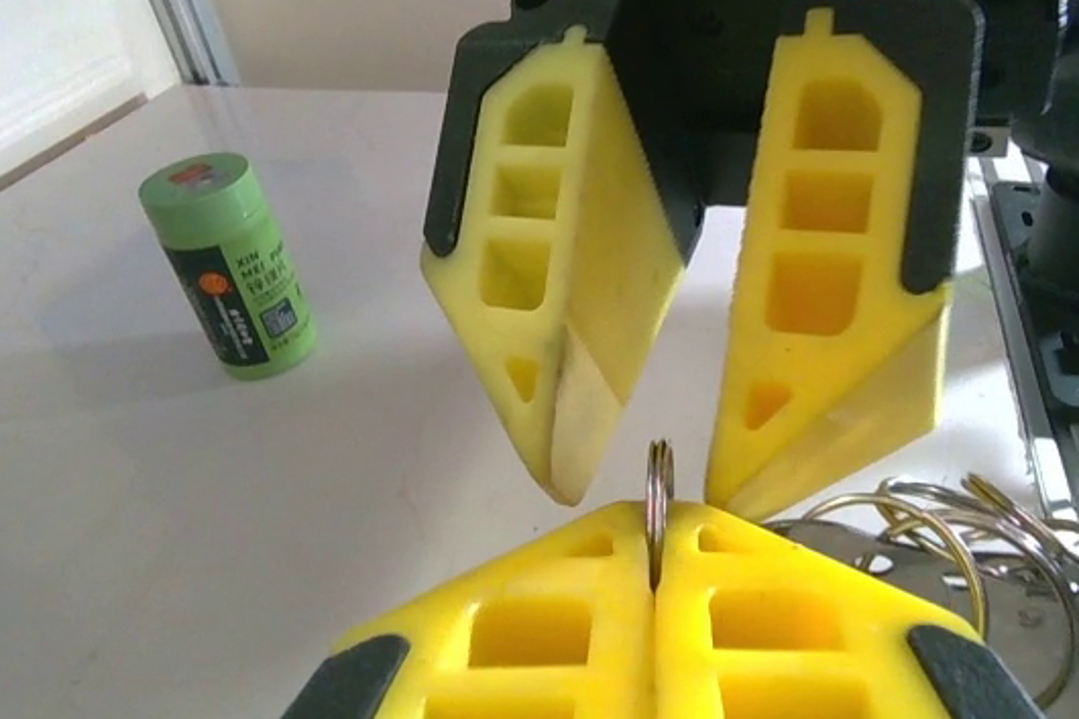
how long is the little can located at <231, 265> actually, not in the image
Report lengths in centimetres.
12
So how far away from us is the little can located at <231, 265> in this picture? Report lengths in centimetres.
37
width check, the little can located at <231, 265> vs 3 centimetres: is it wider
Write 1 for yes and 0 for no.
1
